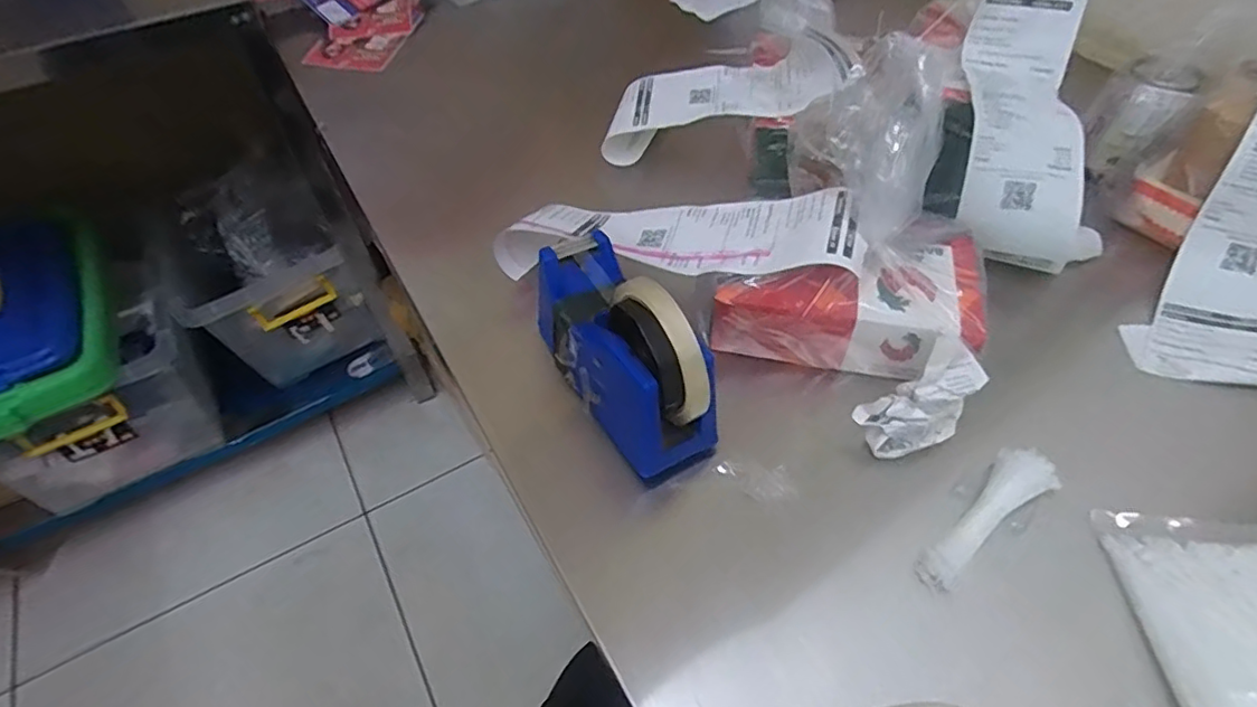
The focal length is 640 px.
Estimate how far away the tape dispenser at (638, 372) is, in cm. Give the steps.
Edge pixels: (549, 247), (700, 460)
Physical span ≈ 17.0 cm
Span in the image = √((700 − 549)² + (460 − 247)²) = 261 px
Depth = focal length × physical span ÷ span in the image = 640 × 17.0 ÷ 261 = 41.7 cm
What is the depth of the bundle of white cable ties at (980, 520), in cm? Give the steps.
Edge pixels: (916, 574), (1044, 456)
Physical span ≈ 10.2 cm
Span in the image = √((1044 − 916)² + (574 − 456)²) = 174 px
Depth = focal length × physical span ÷ span in the image = 640 × 10.2 ÷ 174 = 37.5 cm
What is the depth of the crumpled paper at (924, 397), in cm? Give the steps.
Edge pixels: (870, 453), (978, 362)
Physical span ≈ 8.9 cm
Span in the image = √((978 − 870)² + (453 − 362)²) = 141 px
Depth = focal length × physical span ÷ span in the image = 640 × 8.9 ÷ 141 = 40.4 cm
